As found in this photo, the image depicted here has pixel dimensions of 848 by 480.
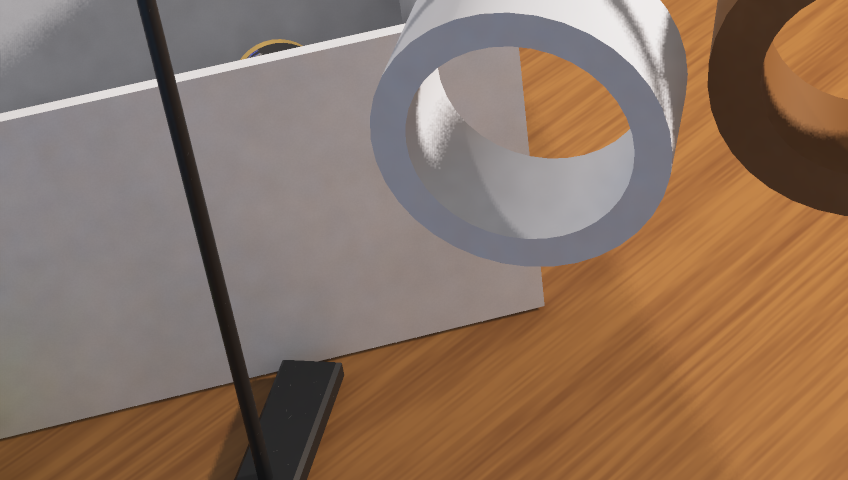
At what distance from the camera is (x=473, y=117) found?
0.75 meters

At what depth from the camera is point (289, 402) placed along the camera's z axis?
777mm

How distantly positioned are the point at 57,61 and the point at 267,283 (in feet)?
1.01

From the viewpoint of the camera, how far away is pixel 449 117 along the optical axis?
0.59 m

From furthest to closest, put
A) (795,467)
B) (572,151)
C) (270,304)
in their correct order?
(572,151) > (270,304) > (795,467)

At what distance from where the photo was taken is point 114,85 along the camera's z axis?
1032 millimetres

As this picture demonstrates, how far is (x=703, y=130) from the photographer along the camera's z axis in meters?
0.94

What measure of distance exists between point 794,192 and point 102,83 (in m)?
0.56

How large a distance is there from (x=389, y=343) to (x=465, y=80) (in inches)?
5.86

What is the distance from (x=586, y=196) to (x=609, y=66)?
0.227 feet

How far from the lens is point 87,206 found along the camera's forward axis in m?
0.73

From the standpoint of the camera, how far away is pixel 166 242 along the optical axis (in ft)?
2.47

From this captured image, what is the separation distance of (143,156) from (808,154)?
295mm

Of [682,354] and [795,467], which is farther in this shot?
[682,354]

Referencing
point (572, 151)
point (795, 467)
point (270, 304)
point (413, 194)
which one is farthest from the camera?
point (572, 151)

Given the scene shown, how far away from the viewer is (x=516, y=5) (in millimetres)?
515

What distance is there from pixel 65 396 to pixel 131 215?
0.350 feet

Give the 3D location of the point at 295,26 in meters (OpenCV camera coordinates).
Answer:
(-0.080, -0.134, 1.038)

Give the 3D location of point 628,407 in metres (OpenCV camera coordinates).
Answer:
(0.094, 0.077, 0.764)

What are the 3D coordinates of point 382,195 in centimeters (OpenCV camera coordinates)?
(-1.9, -2.1, 76.6)

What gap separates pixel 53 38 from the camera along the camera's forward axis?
1.00 m

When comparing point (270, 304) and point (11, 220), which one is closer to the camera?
point (11, 220)
